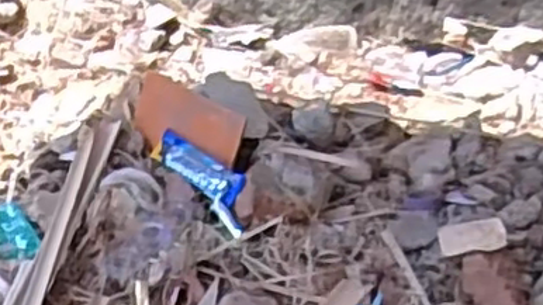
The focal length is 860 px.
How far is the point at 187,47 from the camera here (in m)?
1.50

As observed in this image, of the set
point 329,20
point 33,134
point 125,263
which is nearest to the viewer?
point 125,263

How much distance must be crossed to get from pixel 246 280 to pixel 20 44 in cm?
68.5

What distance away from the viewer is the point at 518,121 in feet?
4.42

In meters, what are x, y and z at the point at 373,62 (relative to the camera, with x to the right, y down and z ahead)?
(0.170, -0.150, 1.470)

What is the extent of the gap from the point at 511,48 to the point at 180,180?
23.60 inches

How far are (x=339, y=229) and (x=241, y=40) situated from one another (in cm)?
49.7

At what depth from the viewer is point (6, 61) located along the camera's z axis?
1.43m

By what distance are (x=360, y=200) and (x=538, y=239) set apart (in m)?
0.23

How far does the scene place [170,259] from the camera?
1065 millimetres

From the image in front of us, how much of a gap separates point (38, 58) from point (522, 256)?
84.8 cm

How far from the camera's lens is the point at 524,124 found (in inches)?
52.70

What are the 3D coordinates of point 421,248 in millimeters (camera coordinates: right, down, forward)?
(186, 119, 1092)

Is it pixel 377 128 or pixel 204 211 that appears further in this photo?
pixel 377 128

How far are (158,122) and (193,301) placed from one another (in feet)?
0.99

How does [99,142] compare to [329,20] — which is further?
[329,20]

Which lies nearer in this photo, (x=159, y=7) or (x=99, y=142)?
(x=99, y=142)

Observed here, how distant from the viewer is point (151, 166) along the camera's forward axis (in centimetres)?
119.2

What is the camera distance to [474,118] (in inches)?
51.26

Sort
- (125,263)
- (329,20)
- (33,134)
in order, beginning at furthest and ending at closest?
(329,20)
(33,134)
(125,263)

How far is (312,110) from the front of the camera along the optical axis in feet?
4.23

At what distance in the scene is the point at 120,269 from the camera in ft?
3.53

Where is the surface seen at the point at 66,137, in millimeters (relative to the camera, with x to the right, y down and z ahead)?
(-295, -23, 1233)
